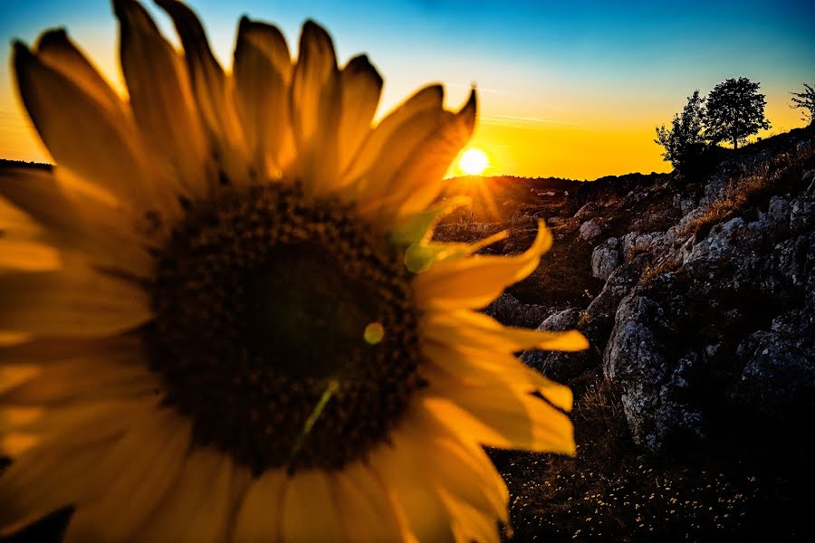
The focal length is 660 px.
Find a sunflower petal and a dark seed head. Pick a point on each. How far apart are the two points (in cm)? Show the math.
Sunflower petal: pixel (316, 109), depth ~ 22.0 cm
Dark seed head: pixel (283, 328), depth ~ 23.0 cm
Offset across the image ~ 7.5 cm
Depth offset = 23.0 - 22.0 = 1.0 cm
Distance = sqrt(offset across the image**2 + depth offset**2) = sqrt(7.5**2 + 1.0**2) = 7.6 cm
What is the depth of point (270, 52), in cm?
20.4
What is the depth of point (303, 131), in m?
0.226
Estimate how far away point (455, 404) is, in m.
0.248
